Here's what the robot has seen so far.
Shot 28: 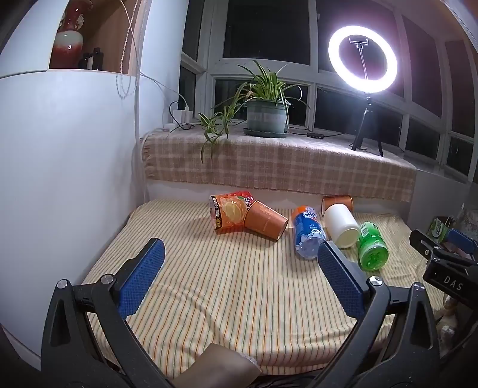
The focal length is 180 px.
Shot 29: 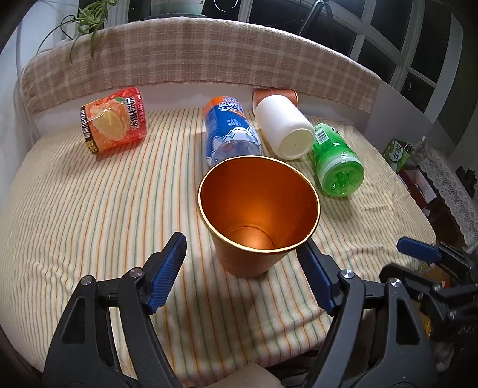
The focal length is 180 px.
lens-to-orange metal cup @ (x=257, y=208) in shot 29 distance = 15.2 centimetres
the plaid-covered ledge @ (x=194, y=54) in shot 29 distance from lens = 25.7 centimetres
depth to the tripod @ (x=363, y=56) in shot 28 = 39.5 centimetres
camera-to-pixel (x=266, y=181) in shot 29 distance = 13.7 centimetres
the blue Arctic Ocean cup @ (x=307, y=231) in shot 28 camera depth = 33.2 centimetres
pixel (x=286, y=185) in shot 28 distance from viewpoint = 50.1 centimetres
